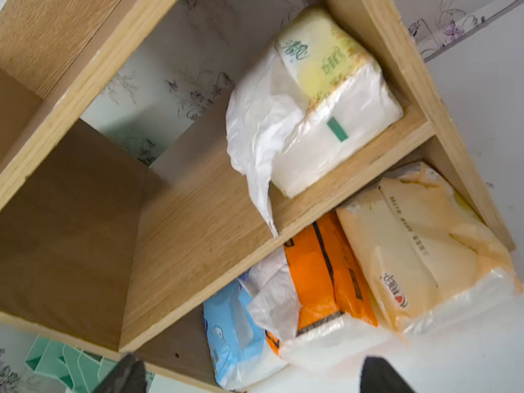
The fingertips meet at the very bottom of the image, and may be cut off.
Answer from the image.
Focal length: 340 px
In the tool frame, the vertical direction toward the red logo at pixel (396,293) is down.
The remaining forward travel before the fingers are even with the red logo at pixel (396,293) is 14.3 centimeters.
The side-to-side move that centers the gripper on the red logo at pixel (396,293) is 12.0 centimeters to the right.
